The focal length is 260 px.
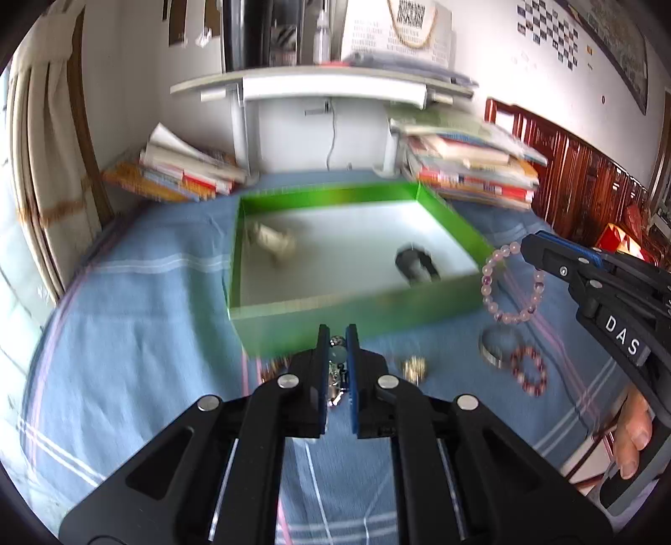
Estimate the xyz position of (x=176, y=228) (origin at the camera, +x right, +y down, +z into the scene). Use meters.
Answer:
(-0.280, -0.067, 0.390)

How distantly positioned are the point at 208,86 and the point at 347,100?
36.8cm

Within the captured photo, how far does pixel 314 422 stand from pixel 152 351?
25.1 centimetres

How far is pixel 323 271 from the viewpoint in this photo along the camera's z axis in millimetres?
321

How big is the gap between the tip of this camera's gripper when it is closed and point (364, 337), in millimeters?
120

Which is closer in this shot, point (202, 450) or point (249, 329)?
point (202, 450)

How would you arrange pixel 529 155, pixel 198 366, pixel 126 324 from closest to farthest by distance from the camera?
1. pixel 198 366
2. pixel 126 324
3. pixel 529 155

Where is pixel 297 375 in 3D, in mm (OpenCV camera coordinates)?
(-13, 37, 82)

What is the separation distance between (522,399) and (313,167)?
63.5 centimetres

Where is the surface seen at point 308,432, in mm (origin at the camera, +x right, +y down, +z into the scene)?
(-8, 49, 64)

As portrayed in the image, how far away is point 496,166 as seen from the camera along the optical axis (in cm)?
41.1

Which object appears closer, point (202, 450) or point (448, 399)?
point (202, 450)

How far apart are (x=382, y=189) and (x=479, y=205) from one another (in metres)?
0.245

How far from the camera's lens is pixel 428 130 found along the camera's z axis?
13.81 inches

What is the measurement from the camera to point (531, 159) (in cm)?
37.1

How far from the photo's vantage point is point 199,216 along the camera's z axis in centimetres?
41.7

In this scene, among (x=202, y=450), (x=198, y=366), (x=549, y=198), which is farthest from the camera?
(x=549, y=198)

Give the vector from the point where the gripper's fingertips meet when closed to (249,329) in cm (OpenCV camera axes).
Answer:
(-6.7, 1.5, 6.1)

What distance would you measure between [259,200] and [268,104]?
33.1cm

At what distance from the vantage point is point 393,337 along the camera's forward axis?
25.2 cm

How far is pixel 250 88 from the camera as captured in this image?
0.249m

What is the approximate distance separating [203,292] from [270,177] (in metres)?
0.374

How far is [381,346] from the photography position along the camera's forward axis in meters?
0.245

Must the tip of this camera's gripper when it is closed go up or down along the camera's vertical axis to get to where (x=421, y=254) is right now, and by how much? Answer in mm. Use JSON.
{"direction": "up", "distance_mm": 50}

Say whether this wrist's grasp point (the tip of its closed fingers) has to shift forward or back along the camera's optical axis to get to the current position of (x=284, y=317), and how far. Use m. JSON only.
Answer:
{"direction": "forward", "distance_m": 0.059}

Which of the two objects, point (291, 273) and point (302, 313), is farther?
point (291, 273)

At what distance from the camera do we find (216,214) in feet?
1.382
